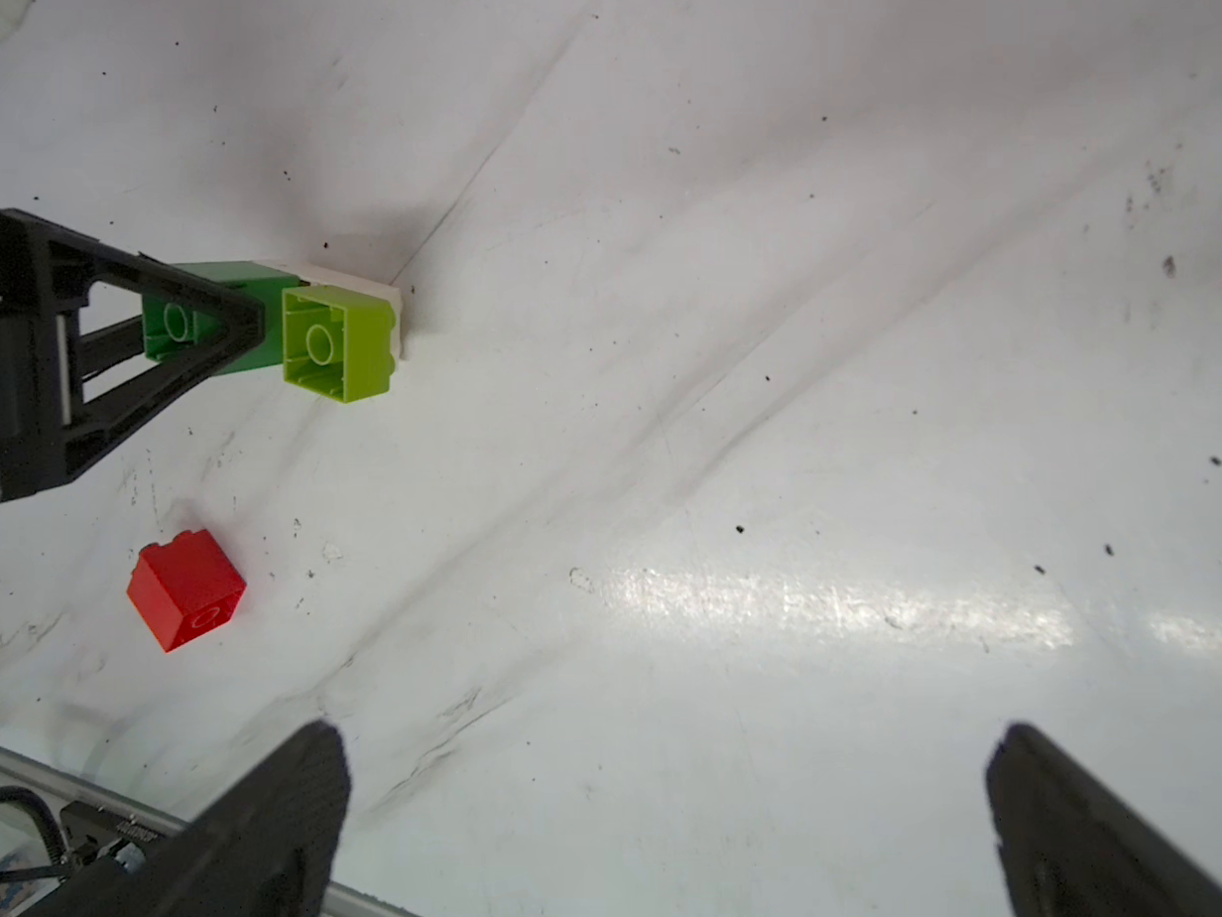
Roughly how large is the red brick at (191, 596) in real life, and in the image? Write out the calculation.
Physical size ≈ 4.9 cm
Opposite edges: (156, 544), (213, 629)
Apparent size = sqrt((213 - 156)^2 + (629 - 544)^2) = 102 px
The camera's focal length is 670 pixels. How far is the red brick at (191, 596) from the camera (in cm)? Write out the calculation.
Distance from the camera = focal length * physical size / apparent size = 670 * 4.9 / 102 = 32.2 cm
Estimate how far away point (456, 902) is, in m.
0.319
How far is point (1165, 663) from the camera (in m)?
0.172
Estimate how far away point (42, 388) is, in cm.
15.7
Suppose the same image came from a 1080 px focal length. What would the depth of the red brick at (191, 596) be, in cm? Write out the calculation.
Distance from the camera = focal length * physical size / apparent size = 1080 * 4.9 / 102 = 51.9 cm
